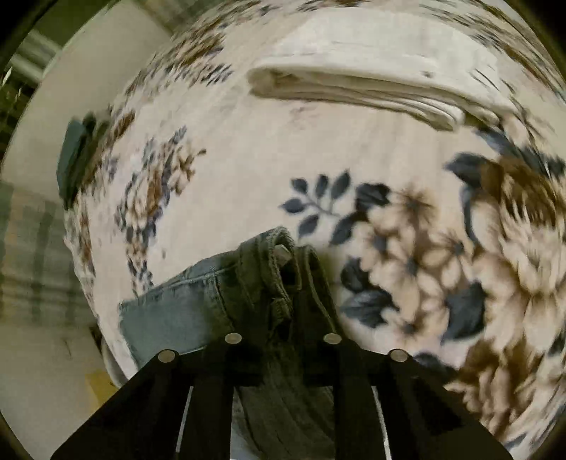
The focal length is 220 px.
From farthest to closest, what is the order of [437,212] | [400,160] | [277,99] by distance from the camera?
[277,99], [400,160], [437,212]

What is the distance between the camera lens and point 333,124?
7.30 inches

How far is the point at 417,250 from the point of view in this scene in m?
0.133

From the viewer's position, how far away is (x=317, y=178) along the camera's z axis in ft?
0.588

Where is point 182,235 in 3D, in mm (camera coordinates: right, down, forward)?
(-108, -4, 228)

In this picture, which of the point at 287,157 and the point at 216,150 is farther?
the point at 216,150

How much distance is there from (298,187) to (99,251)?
420 millimetres

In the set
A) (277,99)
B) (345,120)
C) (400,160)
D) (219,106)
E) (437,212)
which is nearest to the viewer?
(437,212)

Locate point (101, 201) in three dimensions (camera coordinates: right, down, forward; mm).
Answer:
(-409, -87, 374)

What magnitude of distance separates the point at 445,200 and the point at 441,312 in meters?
0.085

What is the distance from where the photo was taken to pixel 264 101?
0.231 m

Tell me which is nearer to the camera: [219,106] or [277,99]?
[277,99]

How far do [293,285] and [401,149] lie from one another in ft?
0.477

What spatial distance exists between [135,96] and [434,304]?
2.839ft

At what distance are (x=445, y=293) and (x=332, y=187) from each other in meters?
0.124

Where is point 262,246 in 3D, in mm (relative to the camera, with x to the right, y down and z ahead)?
(-9, 4, 128)

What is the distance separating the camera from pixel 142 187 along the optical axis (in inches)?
11.61

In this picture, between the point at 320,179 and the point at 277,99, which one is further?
the point at 277,99

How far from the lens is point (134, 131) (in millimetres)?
386

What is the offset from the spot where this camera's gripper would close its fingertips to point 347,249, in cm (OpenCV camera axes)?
(5.1, -2.8, 2.7)

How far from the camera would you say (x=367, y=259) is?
148 millimetres

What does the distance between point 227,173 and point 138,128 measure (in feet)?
1.193

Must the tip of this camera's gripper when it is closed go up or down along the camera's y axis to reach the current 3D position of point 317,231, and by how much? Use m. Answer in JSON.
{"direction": "up", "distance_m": 0.042}

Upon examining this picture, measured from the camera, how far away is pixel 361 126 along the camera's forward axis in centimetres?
17.4

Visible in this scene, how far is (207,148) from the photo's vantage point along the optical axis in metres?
0.247

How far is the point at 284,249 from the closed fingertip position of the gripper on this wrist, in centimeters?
3.1

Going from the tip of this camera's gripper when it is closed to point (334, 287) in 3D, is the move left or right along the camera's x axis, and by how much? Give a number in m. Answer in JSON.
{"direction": "right", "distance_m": 0.041}
